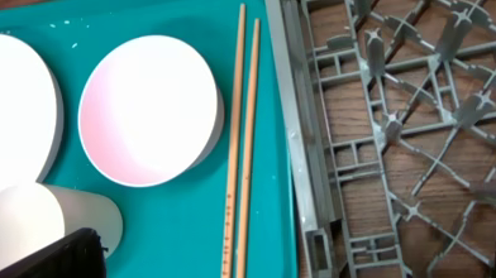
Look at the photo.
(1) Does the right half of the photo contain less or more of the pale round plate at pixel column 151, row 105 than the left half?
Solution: less
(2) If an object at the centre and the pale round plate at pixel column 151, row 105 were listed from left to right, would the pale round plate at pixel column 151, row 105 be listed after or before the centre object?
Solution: before
